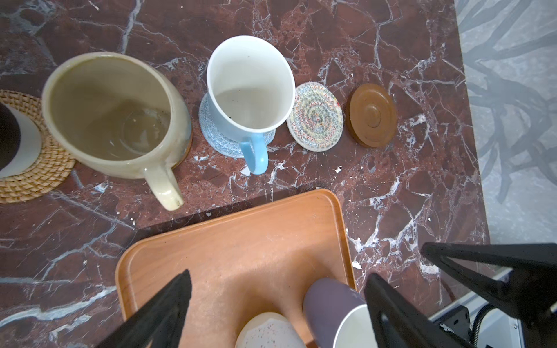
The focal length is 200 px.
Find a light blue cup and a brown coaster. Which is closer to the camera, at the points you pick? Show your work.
Light blue cup: pixel (250, 77), depth ≈ 23.6 cm
Brown coaster: pixel (370, 110), depth ≈ 35.8 cm
Depths: 23.6 < 35.8
Closer: light blue cup
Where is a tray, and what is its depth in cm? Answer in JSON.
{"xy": [254, 255], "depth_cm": 28.0}
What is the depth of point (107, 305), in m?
0.225
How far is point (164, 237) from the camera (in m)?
0.241
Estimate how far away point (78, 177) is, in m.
0.221
